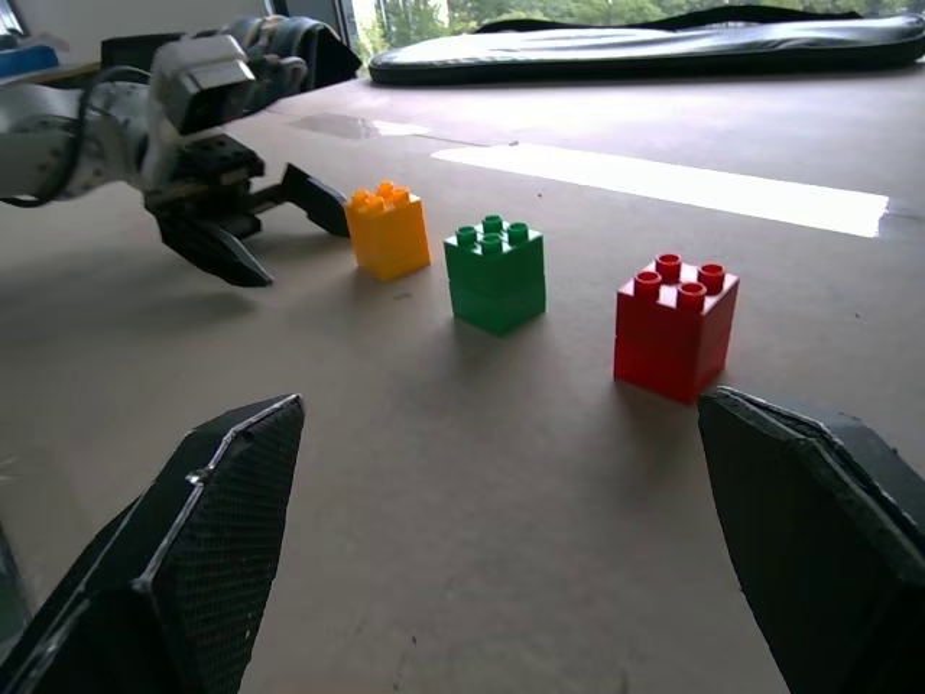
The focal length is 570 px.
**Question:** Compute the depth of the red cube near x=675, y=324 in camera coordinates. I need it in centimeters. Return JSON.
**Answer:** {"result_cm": 19.1}

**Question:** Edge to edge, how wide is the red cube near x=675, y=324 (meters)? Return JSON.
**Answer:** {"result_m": 0.041}

